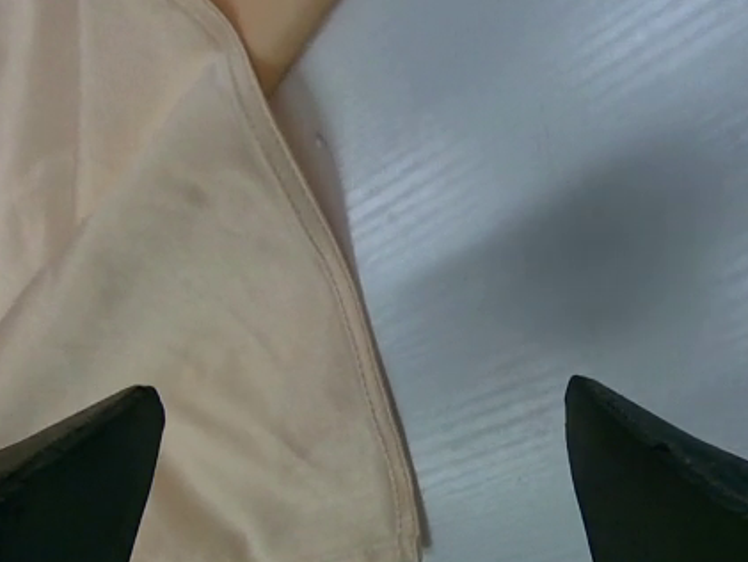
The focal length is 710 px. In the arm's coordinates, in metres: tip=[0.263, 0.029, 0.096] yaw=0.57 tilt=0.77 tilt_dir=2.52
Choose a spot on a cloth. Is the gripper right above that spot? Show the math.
Cloth: at (68, 214)
Going straight down, the gripper lands at: (446, 334)
Gap right in the image ≈ -0.136 m
Gap up in the image ≈ 0.038 m
Image right, in the arm's axes = (cos(yaw), sin(yaw)) = (cos(0.57), sin(0.57)) = (0.842, 0.540)
Image up, in the arm's axes = (-sin(yaw), cos(yaw)) = (-0.540, 0.842)
Move = gap right · image right + gap up · image up = -0.136 · (0.842, 0.540) + 0.038 · (-0.540, 0.842) = (-0.135, -0.041) m
Goal = tip + move = (0.263, 0.029) + (-0.135, -0.041) = (0.128, -0.012) m
Length of the move = √((-0.135)² + (-0.041)²) = 0.141 m
Lined up (within 0.02 m)? 0.141 ≥ 0.02, so no
